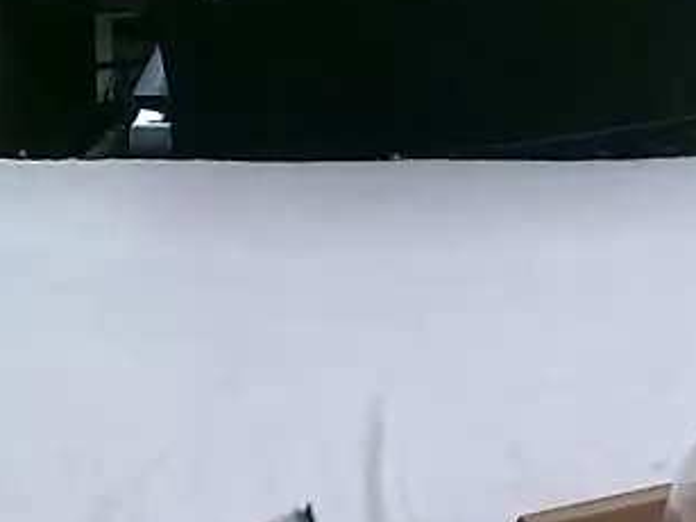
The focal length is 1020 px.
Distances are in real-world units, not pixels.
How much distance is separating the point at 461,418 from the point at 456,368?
0.071ft

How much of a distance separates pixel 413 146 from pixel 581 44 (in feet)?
0.381

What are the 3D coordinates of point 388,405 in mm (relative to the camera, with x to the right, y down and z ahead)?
(13, 45, 314)

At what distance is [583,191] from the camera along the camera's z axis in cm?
40.6

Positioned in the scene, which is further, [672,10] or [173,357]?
[672,10]

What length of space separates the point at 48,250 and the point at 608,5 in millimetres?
333

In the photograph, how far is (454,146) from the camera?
2.042 feet

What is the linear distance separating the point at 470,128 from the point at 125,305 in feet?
1.033

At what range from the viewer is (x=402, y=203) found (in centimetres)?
39.8

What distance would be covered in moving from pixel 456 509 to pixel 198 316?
0.379 feet

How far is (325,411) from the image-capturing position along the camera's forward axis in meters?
0.312

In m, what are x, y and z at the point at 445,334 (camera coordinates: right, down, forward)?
(0.032, 0.025, 0.338)

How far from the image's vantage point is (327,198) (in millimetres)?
402

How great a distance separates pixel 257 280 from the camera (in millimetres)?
363

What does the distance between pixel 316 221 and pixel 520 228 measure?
7.7cm

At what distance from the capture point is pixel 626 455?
0.297 metres

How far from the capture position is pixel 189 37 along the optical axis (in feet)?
1.956

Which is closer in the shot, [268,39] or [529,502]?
[529,502]

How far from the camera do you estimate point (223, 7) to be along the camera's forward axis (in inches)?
22.76

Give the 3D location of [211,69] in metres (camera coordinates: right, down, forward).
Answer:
(-0.078, -0.110, 0.606)

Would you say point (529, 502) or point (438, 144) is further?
point (438, 144)
